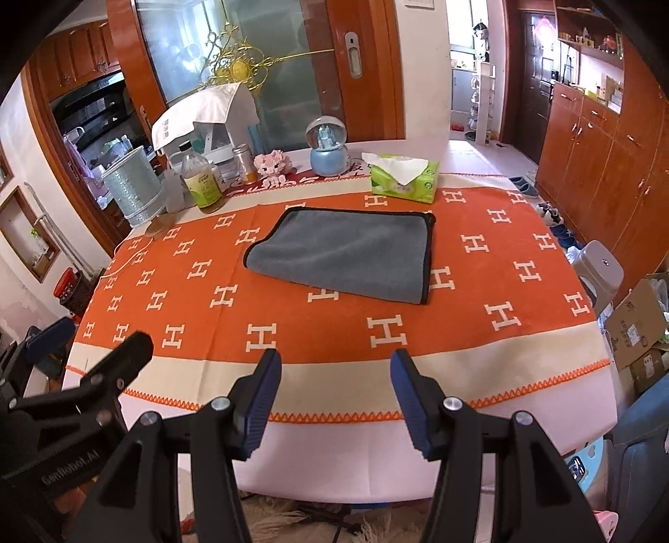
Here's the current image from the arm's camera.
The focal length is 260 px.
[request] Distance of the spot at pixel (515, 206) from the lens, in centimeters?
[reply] 45.1
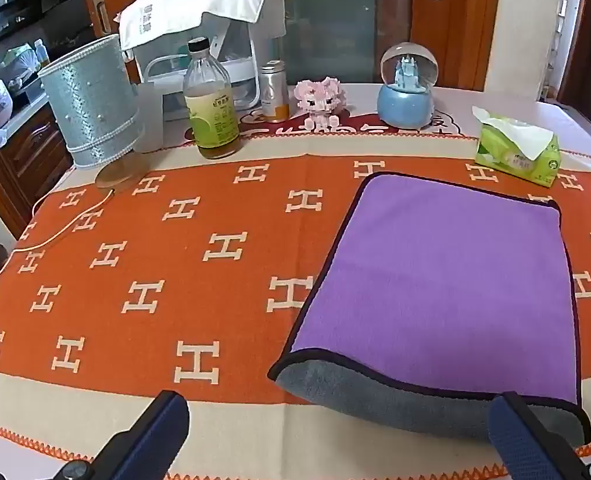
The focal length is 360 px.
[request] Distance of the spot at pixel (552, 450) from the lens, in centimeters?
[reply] 5.9
